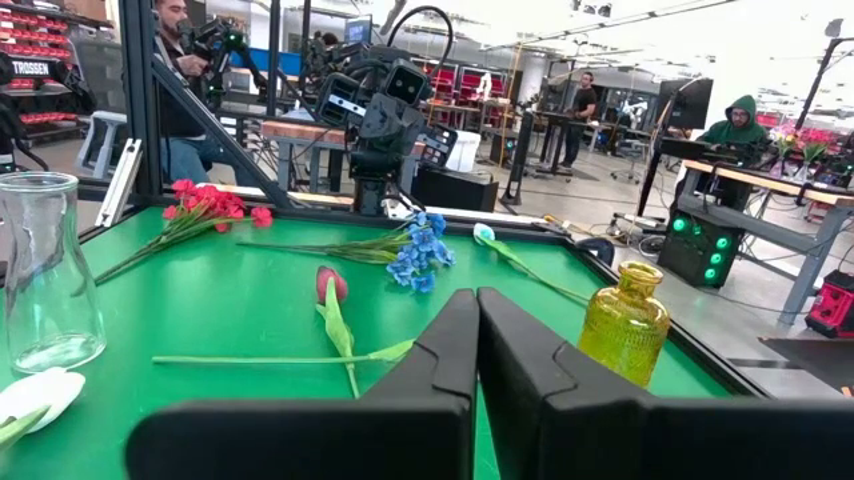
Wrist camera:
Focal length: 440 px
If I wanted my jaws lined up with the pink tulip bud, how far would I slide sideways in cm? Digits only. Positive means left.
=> 11.5
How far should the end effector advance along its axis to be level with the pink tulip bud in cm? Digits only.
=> 32.2
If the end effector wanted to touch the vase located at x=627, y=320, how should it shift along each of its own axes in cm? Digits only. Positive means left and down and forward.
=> [-14.8, 12.6, 20.1]
